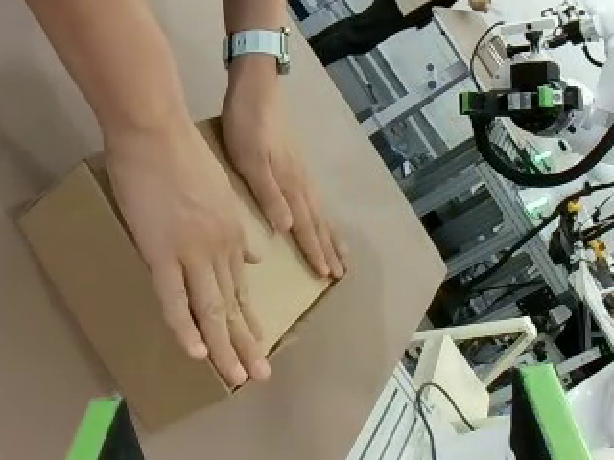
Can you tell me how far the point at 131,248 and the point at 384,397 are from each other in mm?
685

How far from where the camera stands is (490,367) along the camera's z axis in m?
1.673

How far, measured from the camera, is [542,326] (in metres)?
2.664

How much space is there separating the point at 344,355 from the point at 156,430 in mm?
295

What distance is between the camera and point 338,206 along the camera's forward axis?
89.9 centimetres

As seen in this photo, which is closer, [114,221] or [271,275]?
[114,221]

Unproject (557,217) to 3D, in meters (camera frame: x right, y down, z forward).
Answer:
(1.011, -0.045, 2.690)

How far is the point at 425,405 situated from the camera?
3.715ft

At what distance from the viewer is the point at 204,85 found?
0.769 metres

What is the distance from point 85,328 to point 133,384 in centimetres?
5.2

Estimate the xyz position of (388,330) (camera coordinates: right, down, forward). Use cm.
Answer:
(10.1, 12.5, 85.3)

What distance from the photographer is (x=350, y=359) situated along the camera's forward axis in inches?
29.29

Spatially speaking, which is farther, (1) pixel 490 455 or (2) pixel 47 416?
(1) pixel 490 455

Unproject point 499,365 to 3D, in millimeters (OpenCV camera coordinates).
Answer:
(454, 321, 1581)

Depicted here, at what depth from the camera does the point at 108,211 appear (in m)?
0.435

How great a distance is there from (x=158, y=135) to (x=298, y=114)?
1.797 ft

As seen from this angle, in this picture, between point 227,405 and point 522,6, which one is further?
point 522,6

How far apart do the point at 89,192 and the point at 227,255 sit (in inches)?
3.90

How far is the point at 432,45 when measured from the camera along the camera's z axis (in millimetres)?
4054

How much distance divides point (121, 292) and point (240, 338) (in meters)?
0.085

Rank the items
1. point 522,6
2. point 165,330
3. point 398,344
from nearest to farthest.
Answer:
point 165,330 → point 398,344 → point 522,6

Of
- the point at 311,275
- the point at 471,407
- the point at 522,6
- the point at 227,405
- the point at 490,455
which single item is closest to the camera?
the point at 227,405

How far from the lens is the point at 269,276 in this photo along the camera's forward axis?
0.565m
